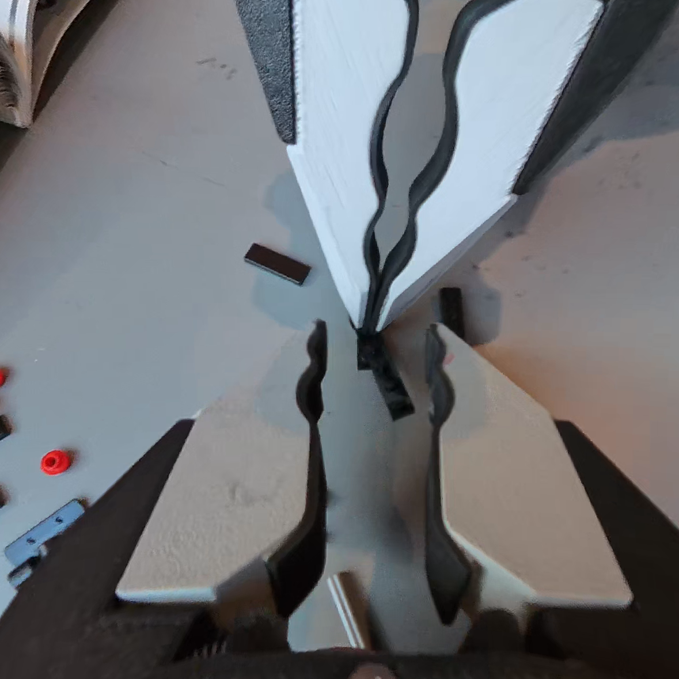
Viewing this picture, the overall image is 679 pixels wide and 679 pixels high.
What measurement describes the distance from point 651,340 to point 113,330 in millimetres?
203

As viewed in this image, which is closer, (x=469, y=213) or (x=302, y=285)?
(x=469, y=213)

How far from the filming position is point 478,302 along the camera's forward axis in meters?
0.178

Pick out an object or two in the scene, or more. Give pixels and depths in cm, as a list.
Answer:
- small black lego strip [384,380]: 16.1 cm
- long black beam [451,308]: 17.3 cm
- grey table [136,272]: 18.4 cm
- flat black tile [275,263]: 18.2 cm

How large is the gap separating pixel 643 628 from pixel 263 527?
0.177 ft

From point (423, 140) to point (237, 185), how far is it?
0.083 metres

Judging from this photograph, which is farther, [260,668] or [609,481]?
[609,481]

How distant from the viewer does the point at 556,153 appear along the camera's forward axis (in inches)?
4.30

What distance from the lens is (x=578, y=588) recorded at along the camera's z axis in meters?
0.059

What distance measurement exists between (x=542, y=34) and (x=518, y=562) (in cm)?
10.2

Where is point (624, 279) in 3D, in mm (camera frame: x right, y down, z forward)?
(117, -24, 181)

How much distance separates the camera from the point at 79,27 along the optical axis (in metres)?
0.231

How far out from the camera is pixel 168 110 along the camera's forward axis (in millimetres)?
214

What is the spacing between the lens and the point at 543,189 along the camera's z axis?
19.8 centimetres

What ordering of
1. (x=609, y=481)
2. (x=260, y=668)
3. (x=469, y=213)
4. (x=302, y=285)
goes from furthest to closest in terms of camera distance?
(x=302, y=285)
(x=469, y=213)
(x=609, y=481)
(x=260, y=668)

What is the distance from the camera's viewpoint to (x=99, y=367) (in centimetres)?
17.0

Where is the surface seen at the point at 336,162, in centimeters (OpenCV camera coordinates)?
(0.0, -4.4, 12.0)

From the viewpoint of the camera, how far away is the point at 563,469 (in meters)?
0.078
